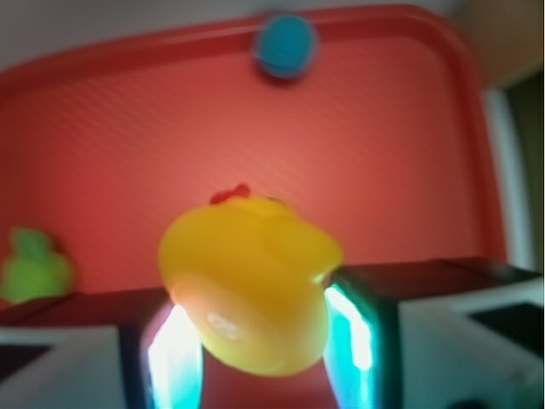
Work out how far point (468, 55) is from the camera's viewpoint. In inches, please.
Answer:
7.7in.
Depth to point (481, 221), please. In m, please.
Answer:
0.202m.
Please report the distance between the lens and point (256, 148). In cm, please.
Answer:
20.5cm.
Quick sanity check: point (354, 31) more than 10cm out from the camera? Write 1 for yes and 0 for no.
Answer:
1
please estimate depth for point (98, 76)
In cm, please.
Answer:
20.3cm.
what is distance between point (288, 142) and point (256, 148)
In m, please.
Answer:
0.024m.
